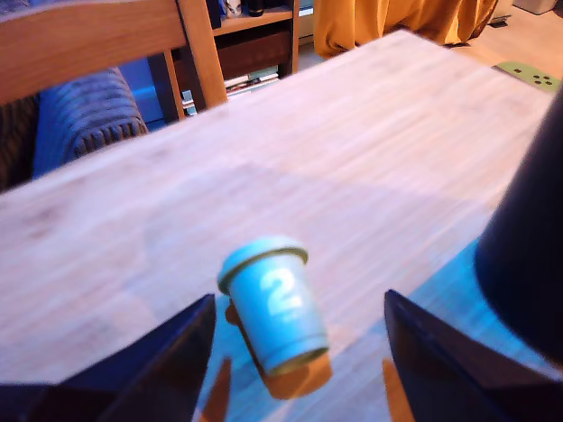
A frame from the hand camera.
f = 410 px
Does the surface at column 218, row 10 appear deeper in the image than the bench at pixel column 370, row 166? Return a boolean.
True
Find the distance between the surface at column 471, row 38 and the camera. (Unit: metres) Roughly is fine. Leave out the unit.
1.84
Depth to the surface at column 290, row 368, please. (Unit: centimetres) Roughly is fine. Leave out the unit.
14
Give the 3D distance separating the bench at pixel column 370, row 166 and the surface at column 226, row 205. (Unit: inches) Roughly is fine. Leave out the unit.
3
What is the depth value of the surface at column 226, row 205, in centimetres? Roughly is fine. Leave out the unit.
21
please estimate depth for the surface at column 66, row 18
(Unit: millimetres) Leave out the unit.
334
